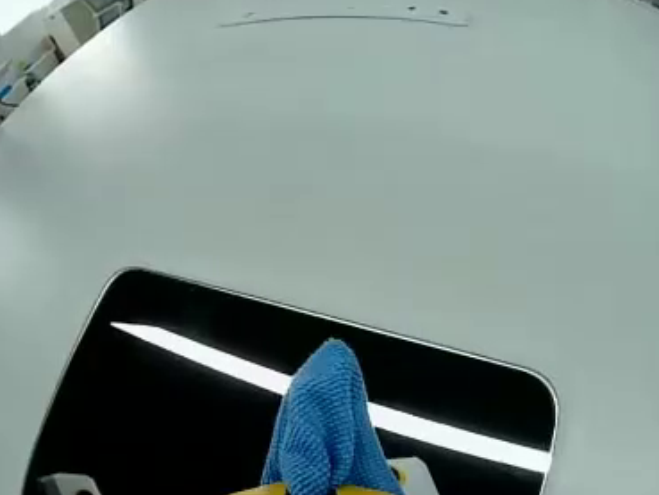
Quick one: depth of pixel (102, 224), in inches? 8.8 inches
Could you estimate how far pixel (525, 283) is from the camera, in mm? 157 millimeters
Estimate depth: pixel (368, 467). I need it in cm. 9.8 centimeters
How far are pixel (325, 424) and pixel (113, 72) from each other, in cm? 52.3 centimeters
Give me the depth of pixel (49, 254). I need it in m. 0.220 meters
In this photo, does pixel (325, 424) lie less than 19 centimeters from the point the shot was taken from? yes
